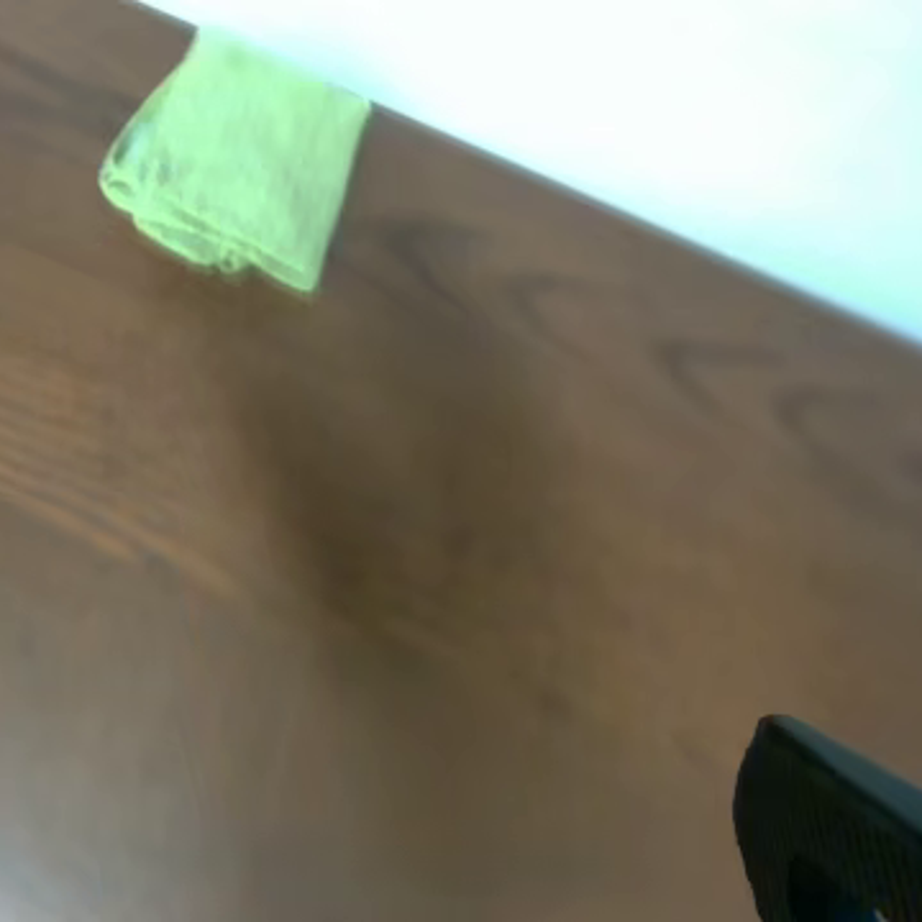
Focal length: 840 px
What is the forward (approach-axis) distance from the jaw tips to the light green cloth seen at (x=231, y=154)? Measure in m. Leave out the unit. 0.433
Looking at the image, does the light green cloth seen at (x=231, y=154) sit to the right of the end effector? nope
